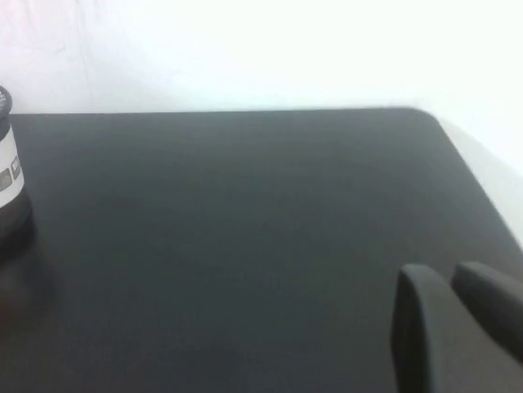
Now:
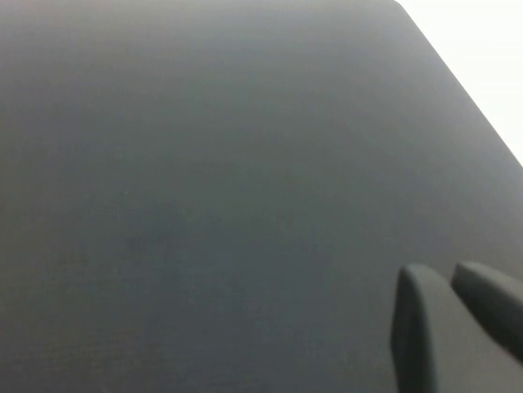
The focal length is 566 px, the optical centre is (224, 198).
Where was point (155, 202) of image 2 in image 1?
[201, 335]
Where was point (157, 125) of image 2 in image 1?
[202, 255]
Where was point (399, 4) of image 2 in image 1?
[426, 123]
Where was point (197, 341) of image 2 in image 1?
out of view
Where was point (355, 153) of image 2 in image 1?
[383, 283]
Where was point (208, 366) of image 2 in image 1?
out of view
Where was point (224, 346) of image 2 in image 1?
out of view
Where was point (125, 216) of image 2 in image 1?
[174, 349]
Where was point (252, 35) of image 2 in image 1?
[288, 160]
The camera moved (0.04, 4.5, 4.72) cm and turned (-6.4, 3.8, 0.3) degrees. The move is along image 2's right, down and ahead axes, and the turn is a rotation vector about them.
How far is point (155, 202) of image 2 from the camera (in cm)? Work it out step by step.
Match in image 1: (201, 335)
Lens distortion: small
With the camera's turn undone = (201, 335) rotated by (6.4, -3.8, -0.3) degrees = (165, 270)
Parallax in y = 270 - 202 = 68 px
Pixels from centre = 270 - 198 = 72 px
Depth = (focal length · move down - pixels from centre · move ahead) / parallax = (566 · 4.5 - 72 · 4.72) / 68 = (2547 - 339.84) / 68 = 2207.16 / 68 = 32.5 cm
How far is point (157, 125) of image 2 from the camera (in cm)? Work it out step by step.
Match in image 1: (202, 255)
Lens distortion: small
With the camera's turn undone = (202, 255) rotated by (6.4, -3.8, -0.3) degrees = (165, 192)
Parallax in y = 192 - 125 = 67 px
Pixels from centre = 192 - 198 = -6 px
Depth = (focal length · move down - pixels from centre · move ahead) / parallax = (566 · 4.5 - (-6) · 4.72) / 67 = (2547 - (-28.32)) / 67 = 2575.32 / 67 = 38.4 cm
